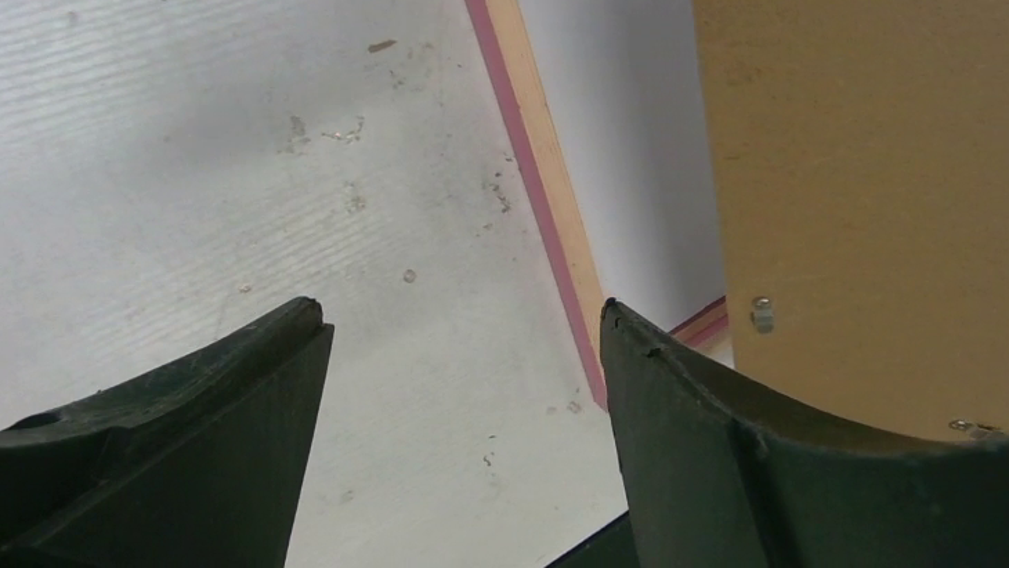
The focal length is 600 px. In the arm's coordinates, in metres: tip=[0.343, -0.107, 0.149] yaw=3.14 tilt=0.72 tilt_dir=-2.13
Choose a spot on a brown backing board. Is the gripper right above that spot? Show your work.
Brown backing board: pixel (885, 11)
Where the gripper would land: (339, 198)
Error right in the picture ~ 0.144 m
Error up in the picture ~ 0.076 m
Picture right, in the arm's axes = (cos(yaw), sin(yaw)) = (cos(3.14), sin(3.14)) = (-1.000, 0.002)
Picture up, in the arm's axes = (-sin(yaw), cos(yaw)) = (-0.002, -1.000)
Move = error right * picture right + error up * picture up = 0.144 * (-1.000, 0.002) + 0.076 * (-0.002, -1.000) = (-0.144, -0.076) m
Target = tip + move = (0.343, -0.107) + (-0.144, -0.076) = (0.199, -0.183) m
Distance to move = sqrt((-0.144)**2 + (-0.076)**2) = 0.163 m
Lined up (within 0.02 m)? 0.163 >= 0.02, so no
